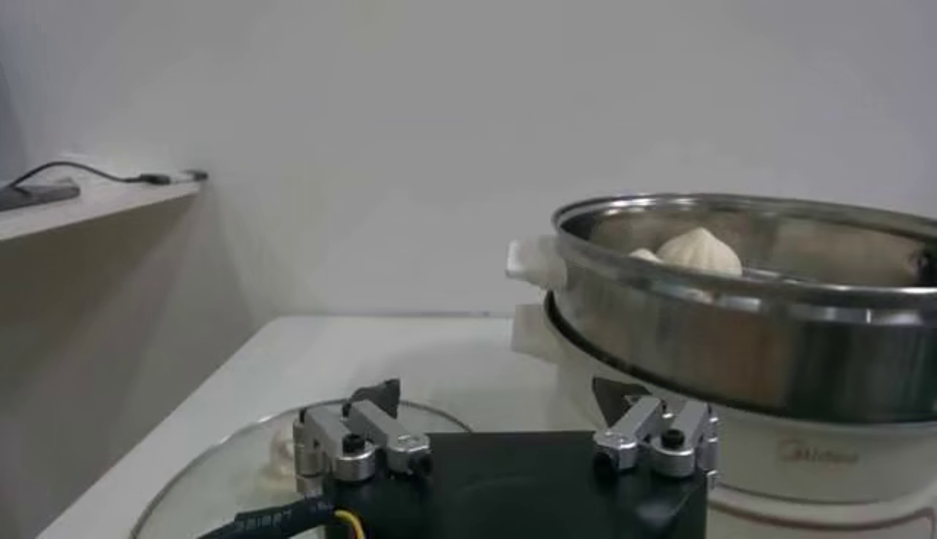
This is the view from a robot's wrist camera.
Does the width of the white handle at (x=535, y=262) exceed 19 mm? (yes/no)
Yes.

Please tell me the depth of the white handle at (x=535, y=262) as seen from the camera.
35.1 cm or so.

